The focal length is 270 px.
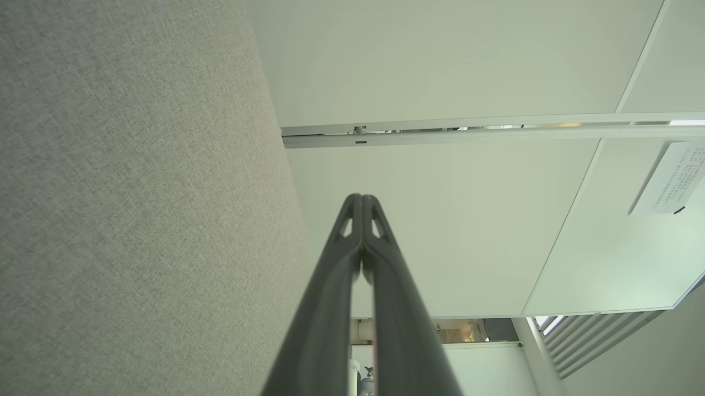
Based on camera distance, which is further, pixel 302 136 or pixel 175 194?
pixel 302 136

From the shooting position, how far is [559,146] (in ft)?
2.549

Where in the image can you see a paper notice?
[669, 177]

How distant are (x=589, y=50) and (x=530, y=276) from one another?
2.925ft

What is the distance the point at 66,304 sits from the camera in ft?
0.418

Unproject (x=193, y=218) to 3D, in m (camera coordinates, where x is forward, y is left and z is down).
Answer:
(0.218, 0.131, 0.024)

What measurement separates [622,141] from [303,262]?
955 millimetres

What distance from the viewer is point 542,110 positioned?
0.726 m

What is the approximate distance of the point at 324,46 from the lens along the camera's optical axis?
2.228 ft

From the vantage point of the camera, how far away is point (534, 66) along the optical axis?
661mm

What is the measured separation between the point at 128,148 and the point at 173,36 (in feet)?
0.324

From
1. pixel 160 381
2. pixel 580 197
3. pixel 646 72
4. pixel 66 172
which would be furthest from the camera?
pixel 580 197

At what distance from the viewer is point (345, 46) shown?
67.8 centimetres

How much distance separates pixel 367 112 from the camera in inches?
30.66

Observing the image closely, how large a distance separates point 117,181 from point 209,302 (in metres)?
0.135

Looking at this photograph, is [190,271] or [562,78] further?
[562,78]

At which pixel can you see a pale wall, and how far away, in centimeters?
(440, 247), 107.3 centimeters

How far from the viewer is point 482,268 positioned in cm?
112.6

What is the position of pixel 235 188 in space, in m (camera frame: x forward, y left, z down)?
(0.282, 0.125, 0.000)
